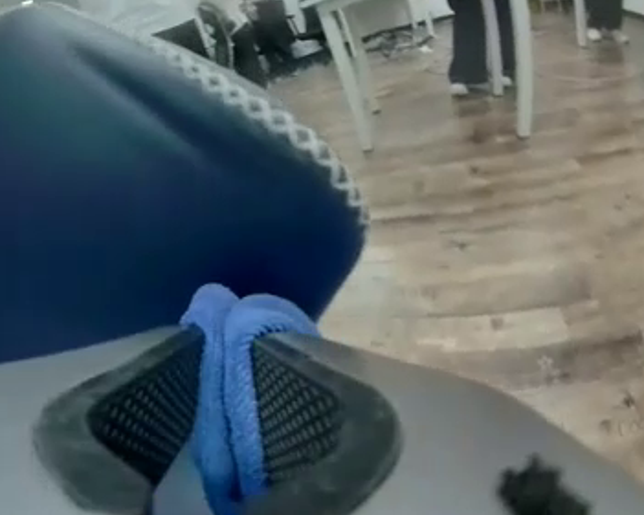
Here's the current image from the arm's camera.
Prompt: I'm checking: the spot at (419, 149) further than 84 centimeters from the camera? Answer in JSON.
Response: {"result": true}

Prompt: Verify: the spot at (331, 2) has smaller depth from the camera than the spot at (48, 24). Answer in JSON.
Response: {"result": false}

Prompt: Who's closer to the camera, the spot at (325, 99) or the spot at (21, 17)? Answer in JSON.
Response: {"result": "spot at (21, 17)"}

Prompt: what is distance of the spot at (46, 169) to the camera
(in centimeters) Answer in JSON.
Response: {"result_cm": 8.8}

